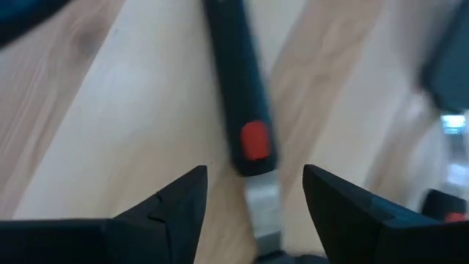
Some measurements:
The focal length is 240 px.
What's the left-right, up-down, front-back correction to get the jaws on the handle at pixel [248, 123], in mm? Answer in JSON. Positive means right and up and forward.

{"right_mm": -4, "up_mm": 20, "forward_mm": 18}

